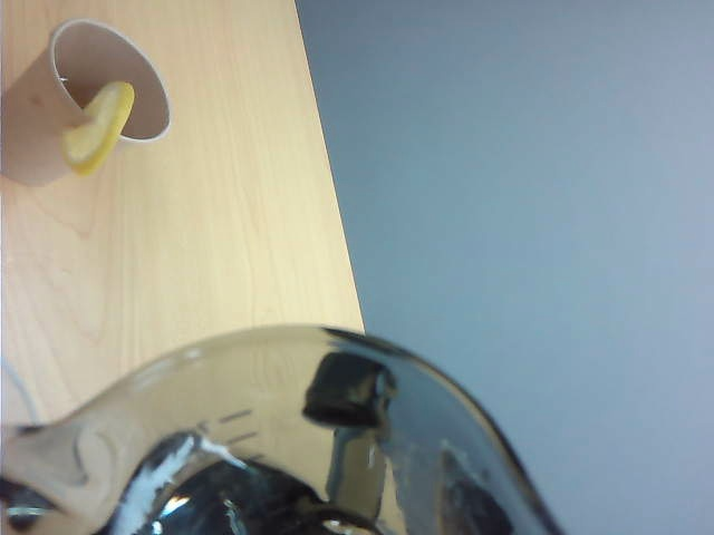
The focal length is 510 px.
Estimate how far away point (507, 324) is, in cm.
62.2
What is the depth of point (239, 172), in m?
0.525
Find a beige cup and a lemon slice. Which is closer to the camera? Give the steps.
Beige cup: pixel (87, 55), depth ~ 30.1 cm
Lemon slice: pixel (87, 144), depth ~ 25.4 cm
Depths: 25.4 < 30.1
Answer: lemon slice
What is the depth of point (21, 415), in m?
0.279
